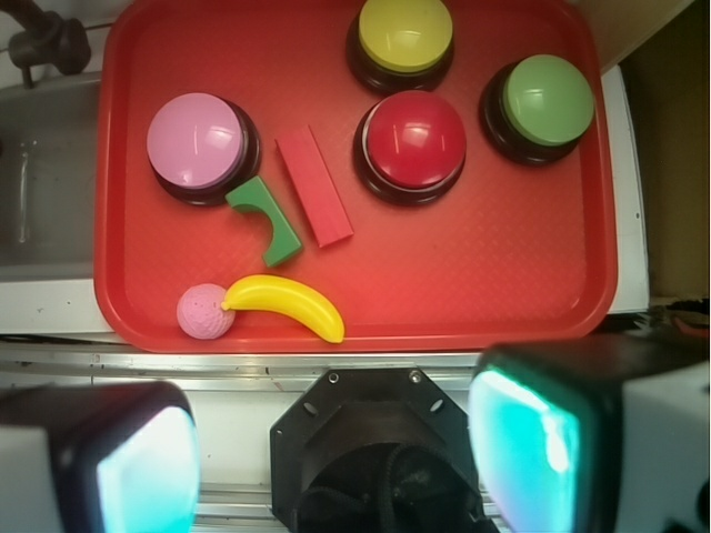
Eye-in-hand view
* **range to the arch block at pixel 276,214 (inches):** 10.3
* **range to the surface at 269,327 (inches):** 11.2
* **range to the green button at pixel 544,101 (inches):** 10.5
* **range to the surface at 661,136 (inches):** 11.3
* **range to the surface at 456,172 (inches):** 10.7
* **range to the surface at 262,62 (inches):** 11.7
